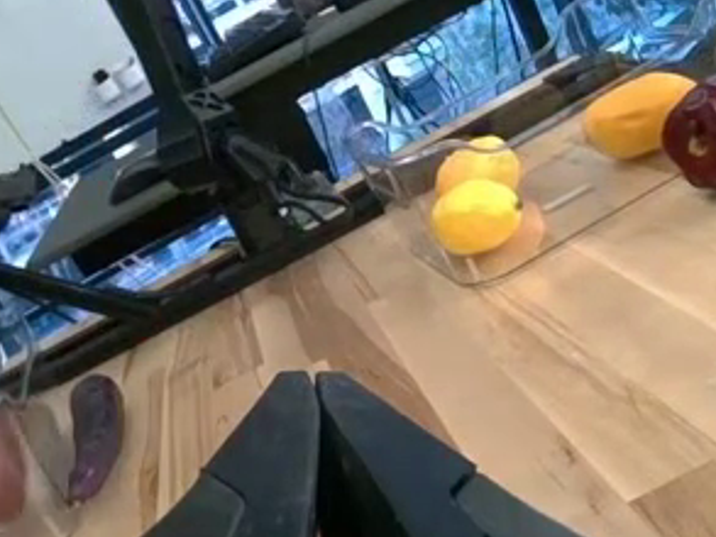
**If you faced the camera, which of your ears, right or left, would be farther from the yellow lemon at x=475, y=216?**
right

**If the photo is rotated 180 degrees, on which side of the purple eggplant does the yellow lemon appear, right or left?**
left

